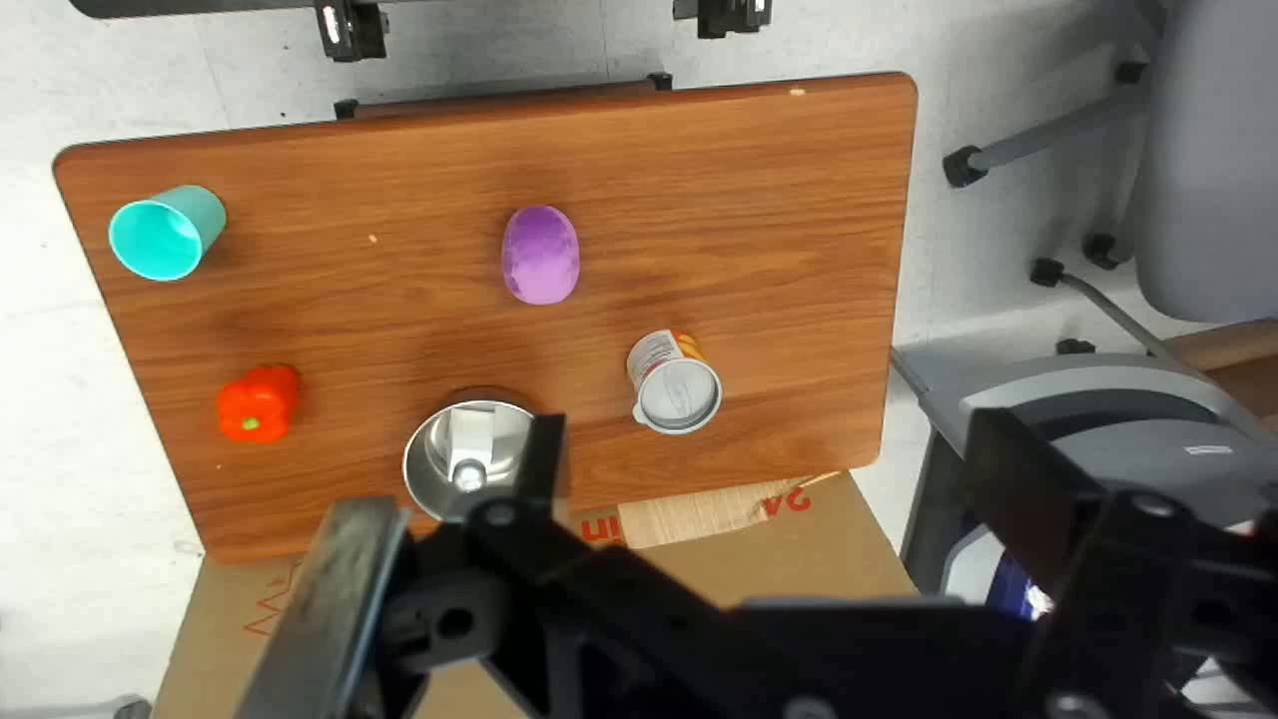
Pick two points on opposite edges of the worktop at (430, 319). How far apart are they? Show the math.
Actual span ≈ 58.9 cm
Edges: (128, 358), (899, 261)
Apparent span = √((899 - 128)² + (358 - 261)²) = 777 px
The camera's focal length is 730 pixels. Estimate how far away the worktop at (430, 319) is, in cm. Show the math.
Depth = focal length × actual span / apparent span = 730 × 58.9 / 777 = 55.3 cm
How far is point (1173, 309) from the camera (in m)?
0.997
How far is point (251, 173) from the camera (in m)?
0.490
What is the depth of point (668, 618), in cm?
8.4
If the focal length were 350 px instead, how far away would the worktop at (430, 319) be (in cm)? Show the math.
Depth = focal length × actual span / apparent span = 350 × 58.9 / 777 = 26.5 cm
